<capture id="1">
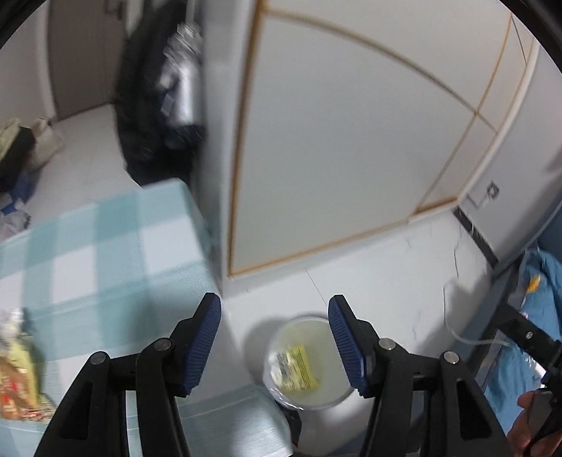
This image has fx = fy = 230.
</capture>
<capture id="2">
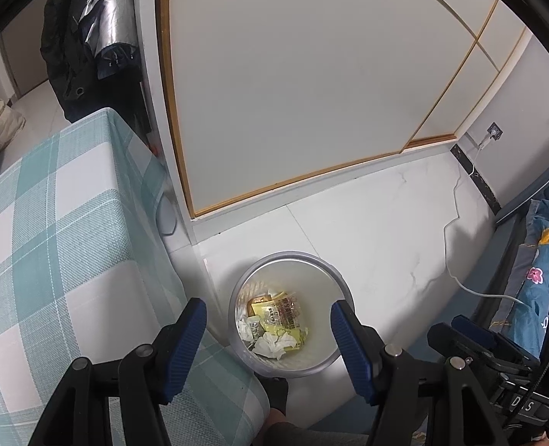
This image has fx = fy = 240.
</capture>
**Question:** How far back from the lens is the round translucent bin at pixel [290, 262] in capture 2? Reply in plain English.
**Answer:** I'd say 38.2cm.

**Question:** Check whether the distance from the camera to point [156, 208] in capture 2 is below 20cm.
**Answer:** No.

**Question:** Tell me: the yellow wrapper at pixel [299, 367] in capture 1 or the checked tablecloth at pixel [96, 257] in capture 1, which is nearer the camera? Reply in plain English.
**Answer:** The checked tablecloth sits closer.

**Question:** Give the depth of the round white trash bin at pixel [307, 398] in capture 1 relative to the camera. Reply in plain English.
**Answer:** 37.6cm or so.

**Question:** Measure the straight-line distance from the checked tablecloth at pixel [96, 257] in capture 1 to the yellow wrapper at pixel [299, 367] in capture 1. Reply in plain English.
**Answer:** Best guess: 53.2cm.

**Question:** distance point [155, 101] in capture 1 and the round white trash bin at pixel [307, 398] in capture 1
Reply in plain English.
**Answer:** approx 64.6cm

